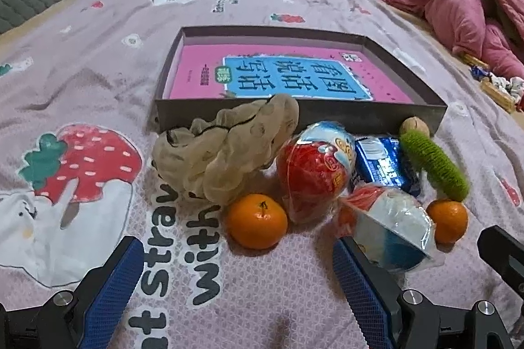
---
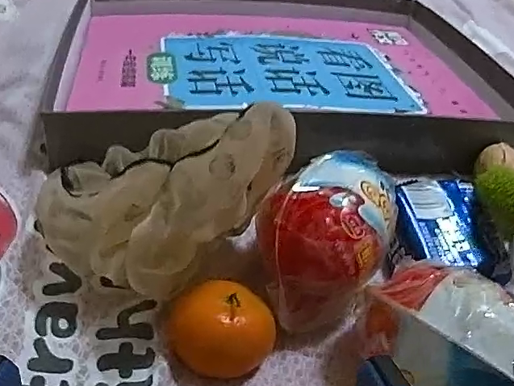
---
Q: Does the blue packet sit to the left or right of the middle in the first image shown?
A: Right
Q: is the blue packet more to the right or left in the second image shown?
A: Right
